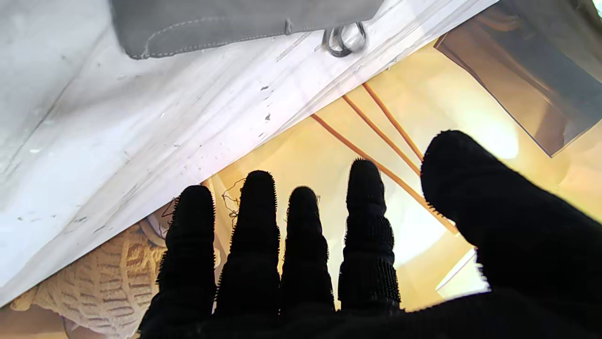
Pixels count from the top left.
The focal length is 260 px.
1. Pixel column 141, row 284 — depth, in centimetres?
40.8 centimetres, roughly.
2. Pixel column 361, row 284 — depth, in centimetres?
9.8 centimetres, roughly.
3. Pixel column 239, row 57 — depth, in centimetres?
23.4 centimetres, roughly.
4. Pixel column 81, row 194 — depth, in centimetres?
26.6 centimetres, roughly.
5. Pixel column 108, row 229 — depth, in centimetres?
39.3 centimetres, roughly.
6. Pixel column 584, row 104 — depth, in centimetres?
63.9 centimetres, roughly.
